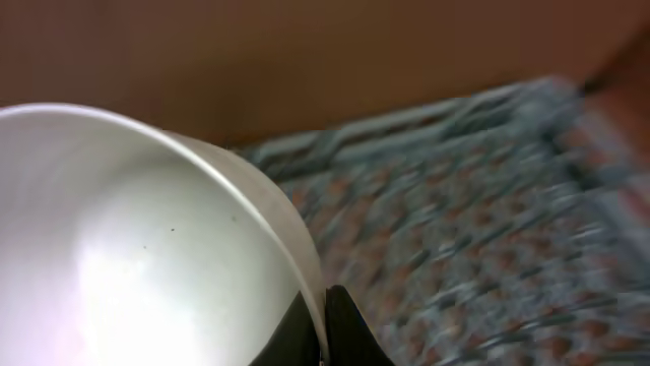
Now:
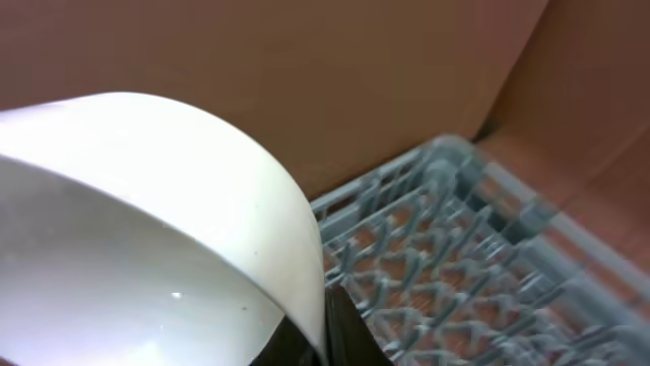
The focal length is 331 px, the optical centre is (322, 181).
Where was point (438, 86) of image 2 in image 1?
[559, 25]
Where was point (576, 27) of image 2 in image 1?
out of view
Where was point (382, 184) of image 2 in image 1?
[472, 112]
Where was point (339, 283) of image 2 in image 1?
[409, 188]
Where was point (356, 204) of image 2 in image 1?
[442, 125]
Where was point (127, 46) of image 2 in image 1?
out of view
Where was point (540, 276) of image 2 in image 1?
[599, 228]
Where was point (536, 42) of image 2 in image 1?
out of view
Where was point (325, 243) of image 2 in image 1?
[405, 153]
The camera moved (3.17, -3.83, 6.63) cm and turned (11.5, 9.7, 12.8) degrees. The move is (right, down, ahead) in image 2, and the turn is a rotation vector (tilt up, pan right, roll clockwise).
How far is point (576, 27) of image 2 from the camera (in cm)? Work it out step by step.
In image 1: out of view, so can't triangulate
Estimated depth ≈ 44.7 cm
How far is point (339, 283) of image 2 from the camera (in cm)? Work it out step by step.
In image 1: (409, 188)
Lens distortion: small
Corrected for the turn = (409, 188) rotated by (-11.5, -9.7, -12.8) degrees = (359, 241)
Parallax in y = 241 - 283 = -42 px
Pixels from centre = 241 - 181 = 60 px
Depth = (focal length * move down - pixels from centre * move ahead) / parallax = (331 * (-3.83) - 60 * 6.63) / (-42) = (-1267.73 - 397.8) / (-42) = -1665.53 / (-42) = 39.7 cm
